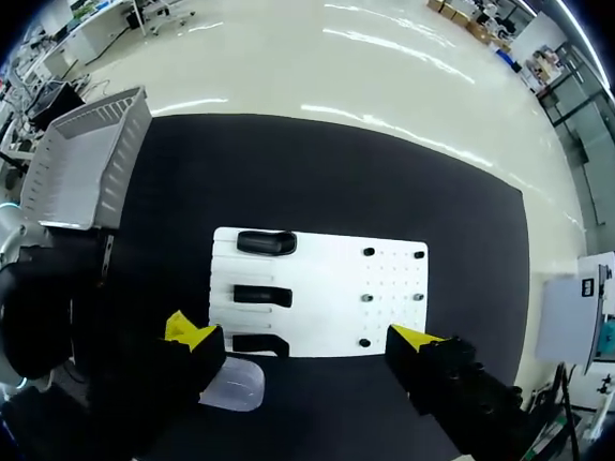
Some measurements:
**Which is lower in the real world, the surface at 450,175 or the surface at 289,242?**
The surface at 450,175

